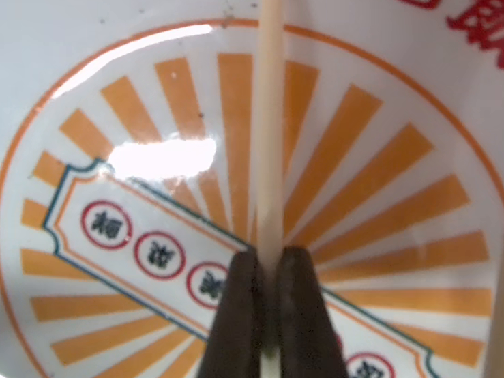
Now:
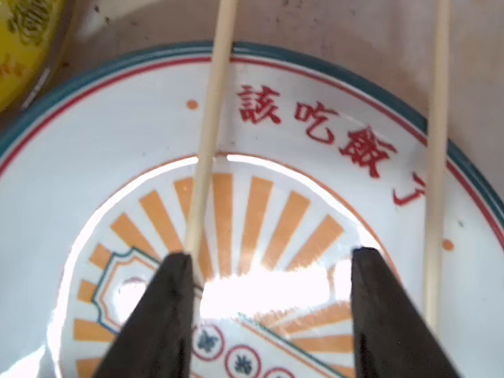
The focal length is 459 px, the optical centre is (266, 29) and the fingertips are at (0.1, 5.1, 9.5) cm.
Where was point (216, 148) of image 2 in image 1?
[226, 13]
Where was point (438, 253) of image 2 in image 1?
out of view
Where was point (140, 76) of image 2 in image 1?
out of view
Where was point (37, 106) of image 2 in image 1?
out of view
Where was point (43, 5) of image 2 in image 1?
out of view
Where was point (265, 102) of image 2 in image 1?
out of view
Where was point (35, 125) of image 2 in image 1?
out of view
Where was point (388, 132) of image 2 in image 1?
out of view
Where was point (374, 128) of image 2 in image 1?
out of view
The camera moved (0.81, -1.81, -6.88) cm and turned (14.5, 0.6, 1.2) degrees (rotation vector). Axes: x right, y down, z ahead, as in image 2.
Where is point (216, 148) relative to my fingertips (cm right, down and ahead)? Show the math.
In image 1: (226, 13)
Lens distortion: small, but non-square pixels can throw off triangulation
Depth by eye ≈ 15.9 cm
Right of the camera ≈ -1.7 cm
Down from the camera ≈ 3.8 cm
From the fingertips = (right, down, depth) - fingertips = (-1.7, 3.8, 15.9) - (0.1, 5.1, 9.5) = (-1.8, -1.3, 6.4) cm
Would the fingertips close on that exact spot? no
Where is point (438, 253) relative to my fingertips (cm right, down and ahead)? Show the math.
In image 1: out of view, so can't triangulate
Depth by eye ≈ 14.4 cm
Right of the camera ≈ 5.4 cm
Down from the camera ≈ 6.6 cm
From the fingertips = (right, down, depth) - fingertips = (5.4, 6.6, 14.4) - (0.1, 5.1, 9.5) = (5.3, 1.5, 4.9) cm
Would the fingertips close on that exact spot? no
